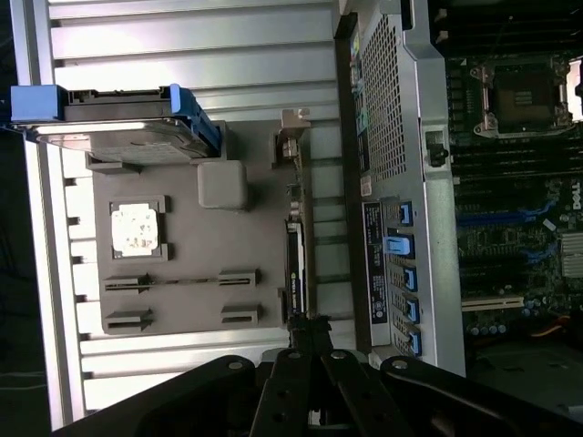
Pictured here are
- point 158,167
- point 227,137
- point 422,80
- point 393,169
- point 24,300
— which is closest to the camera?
point 422,80

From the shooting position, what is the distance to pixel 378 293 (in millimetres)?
349

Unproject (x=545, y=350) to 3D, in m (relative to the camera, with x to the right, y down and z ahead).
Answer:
(0.231, 0.116, 0.321)

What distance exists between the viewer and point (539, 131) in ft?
1.14

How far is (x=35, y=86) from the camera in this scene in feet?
0.66

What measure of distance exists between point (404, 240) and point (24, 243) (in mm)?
1336

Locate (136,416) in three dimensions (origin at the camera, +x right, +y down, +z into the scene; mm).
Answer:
(-33, 42, 77)

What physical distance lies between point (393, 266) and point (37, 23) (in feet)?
1.38

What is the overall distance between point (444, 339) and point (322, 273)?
0.578 feet

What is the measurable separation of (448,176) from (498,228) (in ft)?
0.64

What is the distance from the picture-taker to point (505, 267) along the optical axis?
1.150 feet

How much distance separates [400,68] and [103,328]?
33.2cm

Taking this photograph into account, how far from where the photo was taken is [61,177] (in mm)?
357

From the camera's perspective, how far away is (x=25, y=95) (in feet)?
0.65

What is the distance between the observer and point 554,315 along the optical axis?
1.155ft

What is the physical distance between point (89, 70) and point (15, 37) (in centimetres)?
7.9

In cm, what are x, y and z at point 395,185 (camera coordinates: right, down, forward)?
(7.2, -2.6, 24.6)

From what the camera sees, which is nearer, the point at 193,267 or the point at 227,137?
the point at 227,137

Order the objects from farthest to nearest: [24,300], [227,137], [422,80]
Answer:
[24,300], [227,137], [422,80]

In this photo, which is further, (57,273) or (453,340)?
(57,273)

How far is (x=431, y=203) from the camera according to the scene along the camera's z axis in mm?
196

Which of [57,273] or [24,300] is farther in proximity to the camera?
[24,300]

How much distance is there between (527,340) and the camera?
339 millimetres
